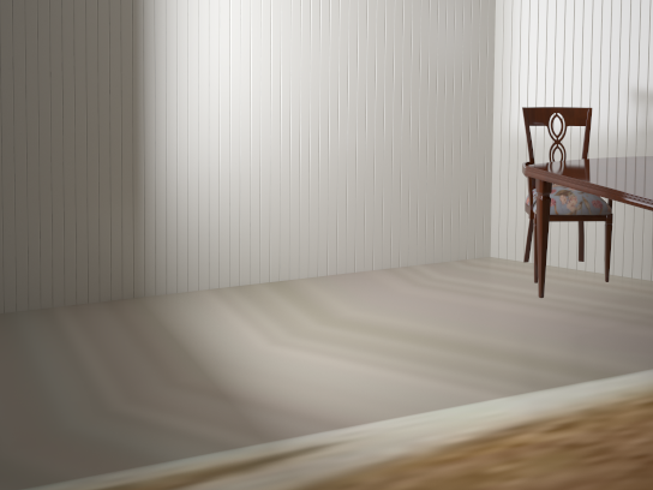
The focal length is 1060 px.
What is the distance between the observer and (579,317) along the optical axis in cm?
490

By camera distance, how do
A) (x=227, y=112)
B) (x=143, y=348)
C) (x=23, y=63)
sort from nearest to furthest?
(x=143, y=348) < (x=23, y=63) < (x=227, y=112)

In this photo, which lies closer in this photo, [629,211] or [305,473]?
[305,473]

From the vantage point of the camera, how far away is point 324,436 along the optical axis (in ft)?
12.0

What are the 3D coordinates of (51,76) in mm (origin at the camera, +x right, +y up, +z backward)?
(-1251, 772, -4931)

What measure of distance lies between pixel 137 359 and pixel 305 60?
1772mm

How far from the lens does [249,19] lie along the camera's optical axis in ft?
17.1

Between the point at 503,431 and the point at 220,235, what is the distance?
217 cm

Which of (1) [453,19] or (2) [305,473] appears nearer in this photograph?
(2) [305,473]

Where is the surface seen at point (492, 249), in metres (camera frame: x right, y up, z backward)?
(0.94, -0.03, -6.03)

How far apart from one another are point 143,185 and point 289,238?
0.81m

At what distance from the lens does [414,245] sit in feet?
19.2

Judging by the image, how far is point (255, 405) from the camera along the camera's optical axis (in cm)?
395

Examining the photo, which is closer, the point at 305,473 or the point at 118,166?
the point at 305,473

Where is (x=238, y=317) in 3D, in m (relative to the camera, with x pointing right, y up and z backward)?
(-0.39, -0.32, -4.98)

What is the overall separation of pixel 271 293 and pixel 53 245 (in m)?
1.05

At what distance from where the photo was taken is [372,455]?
352 centimetres

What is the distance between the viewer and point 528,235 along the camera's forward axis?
16.5 ft

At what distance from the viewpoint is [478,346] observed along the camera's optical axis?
453 cm

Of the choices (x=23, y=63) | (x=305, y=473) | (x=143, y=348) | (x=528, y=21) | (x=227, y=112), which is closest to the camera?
(x=305, y=473)

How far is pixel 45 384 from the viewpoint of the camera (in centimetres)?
419

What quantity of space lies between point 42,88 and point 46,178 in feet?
1.36

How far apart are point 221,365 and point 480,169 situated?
218 cm
